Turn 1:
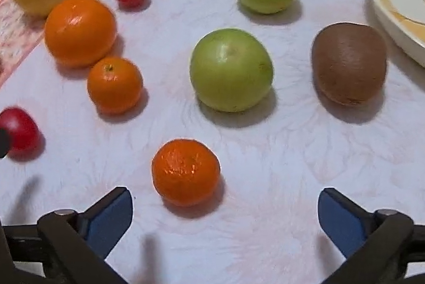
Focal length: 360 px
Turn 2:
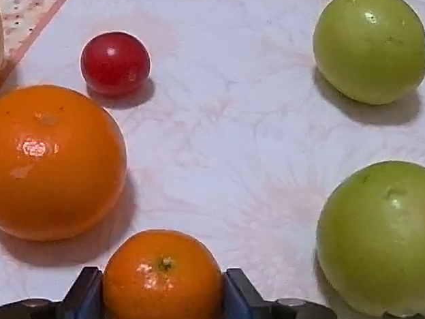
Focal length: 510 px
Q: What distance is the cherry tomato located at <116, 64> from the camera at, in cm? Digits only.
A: 22.3
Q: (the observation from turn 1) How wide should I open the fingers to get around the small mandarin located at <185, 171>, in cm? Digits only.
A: 3.6
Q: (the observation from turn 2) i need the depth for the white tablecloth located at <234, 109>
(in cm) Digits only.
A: 23.1
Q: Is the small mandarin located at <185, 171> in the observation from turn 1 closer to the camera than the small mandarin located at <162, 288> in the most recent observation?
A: Nope.
